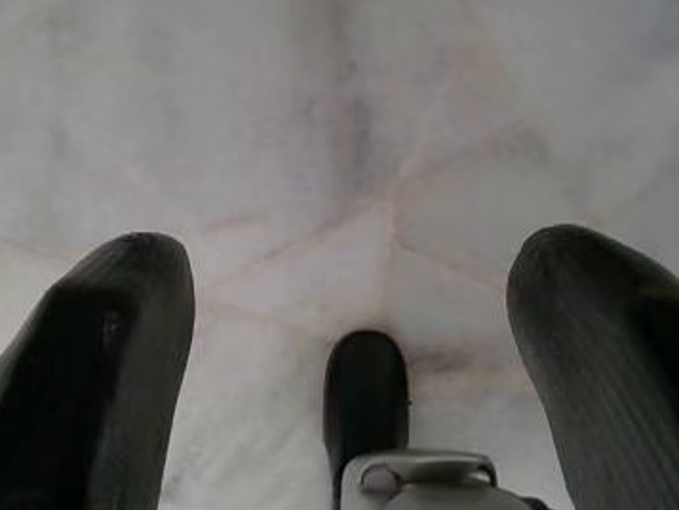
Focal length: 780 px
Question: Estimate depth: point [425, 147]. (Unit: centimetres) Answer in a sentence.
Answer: The photo places point [425, 147] at a depth of 70.3 cm.

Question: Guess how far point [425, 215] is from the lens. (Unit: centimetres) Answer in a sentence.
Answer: The camera sees point [425, 215] at a depth of 69.5 cm.

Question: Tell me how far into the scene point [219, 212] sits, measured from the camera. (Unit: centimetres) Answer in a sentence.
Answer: The distance from the camera to point [219, 212] comes out to 69.7 cm.

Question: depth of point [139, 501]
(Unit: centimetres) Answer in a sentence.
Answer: The depth of point [139, 501] is 7.4 cm.

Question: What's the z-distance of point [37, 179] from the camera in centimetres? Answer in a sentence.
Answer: From where the picture was taken, point [37, 179] is about 70.0 cm away.

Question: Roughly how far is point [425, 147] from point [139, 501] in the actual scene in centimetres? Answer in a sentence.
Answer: The real-world distance between point [425, 147] and point [139, 501] is approximately 64.8 cm.

